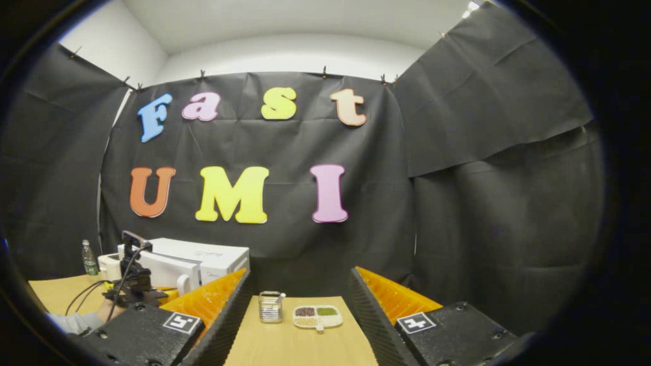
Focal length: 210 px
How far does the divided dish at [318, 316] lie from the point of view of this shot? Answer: 56 cm
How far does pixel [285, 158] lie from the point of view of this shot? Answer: 98 cm
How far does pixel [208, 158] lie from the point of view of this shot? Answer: 90 cm
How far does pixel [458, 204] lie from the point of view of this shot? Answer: 67 cm
